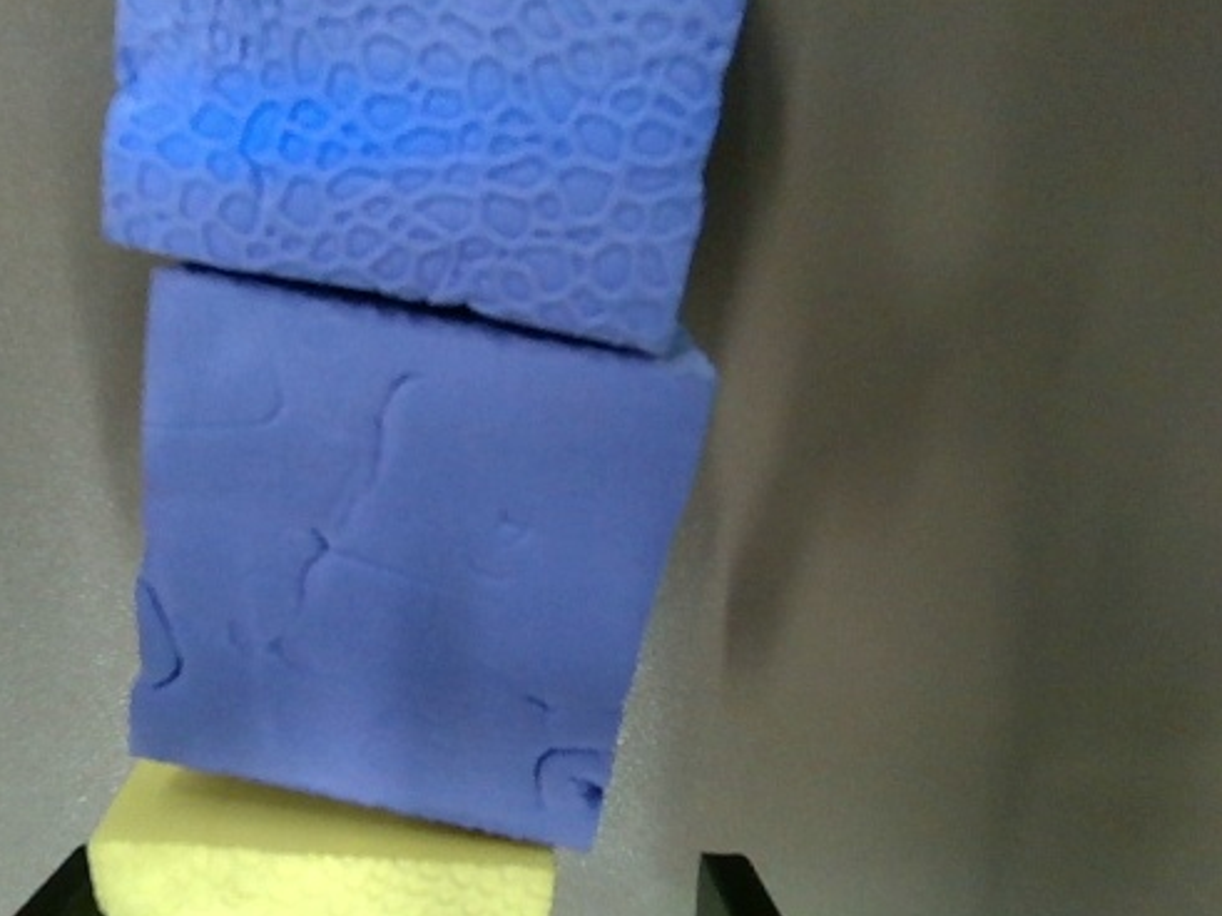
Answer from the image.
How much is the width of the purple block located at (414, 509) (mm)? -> 57 mm.
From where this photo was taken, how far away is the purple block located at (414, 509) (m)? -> 0.106 m.
